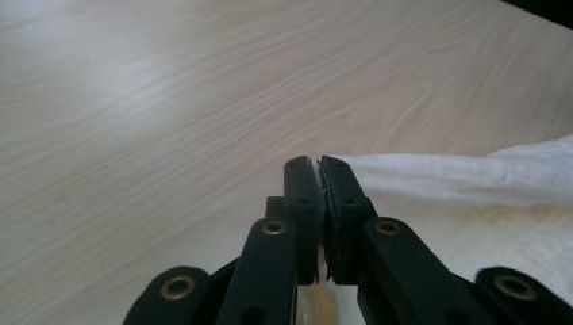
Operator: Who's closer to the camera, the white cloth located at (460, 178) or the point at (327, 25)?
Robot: the white cloth located at (460, 178)
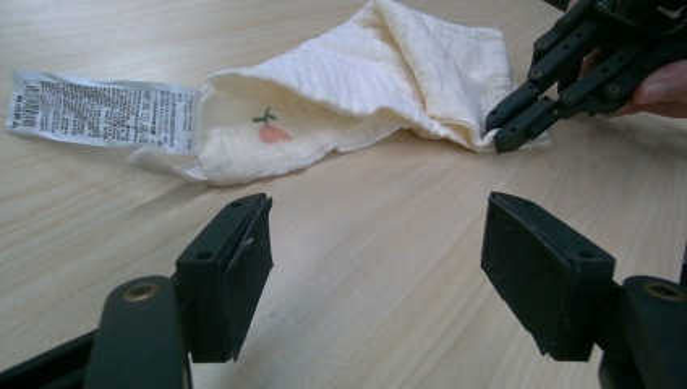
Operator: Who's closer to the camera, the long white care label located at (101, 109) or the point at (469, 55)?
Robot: the long white care label located at (101, 109)
